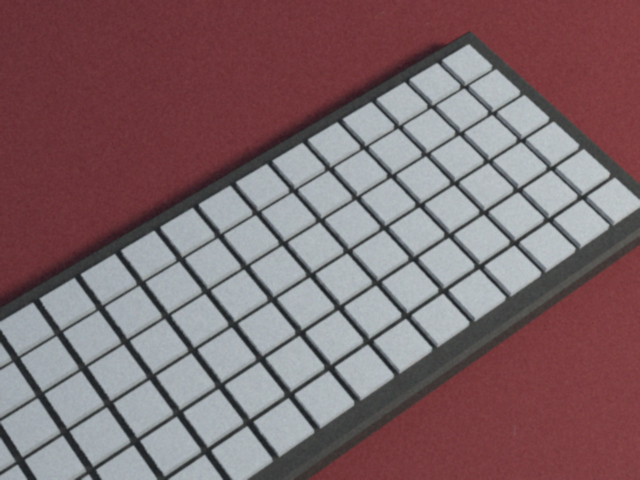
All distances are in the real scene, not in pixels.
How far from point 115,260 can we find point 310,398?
3.97 inches

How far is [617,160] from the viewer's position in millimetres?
522

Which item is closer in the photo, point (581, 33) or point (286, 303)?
point (286, 303)

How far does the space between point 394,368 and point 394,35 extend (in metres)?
0.187

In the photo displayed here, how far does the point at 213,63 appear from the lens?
0.555 meters

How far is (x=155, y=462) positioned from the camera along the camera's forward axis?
42.8cm

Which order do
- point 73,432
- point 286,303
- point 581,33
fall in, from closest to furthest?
point 73,432
point 286,303
point 581,33

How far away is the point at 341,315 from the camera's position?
18.14 inches

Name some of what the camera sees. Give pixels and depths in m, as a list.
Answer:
- keyboard (313, 285): 0.468 m

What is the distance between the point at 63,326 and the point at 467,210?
0.171 metres

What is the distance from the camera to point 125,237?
1.592ft

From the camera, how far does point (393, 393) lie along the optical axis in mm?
445

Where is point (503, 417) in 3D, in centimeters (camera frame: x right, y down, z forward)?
(7.1, 6.9, 45.5)

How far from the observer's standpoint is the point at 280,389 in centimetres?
44.4

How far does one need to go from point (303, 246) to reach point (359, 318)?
0.041m

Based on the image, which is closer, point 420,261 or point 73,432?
point 73,432

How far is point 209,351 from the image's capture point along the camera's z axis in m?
0.453

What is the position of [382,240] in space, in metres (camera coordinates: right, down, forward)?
(0.026, 0.000, 0.480)
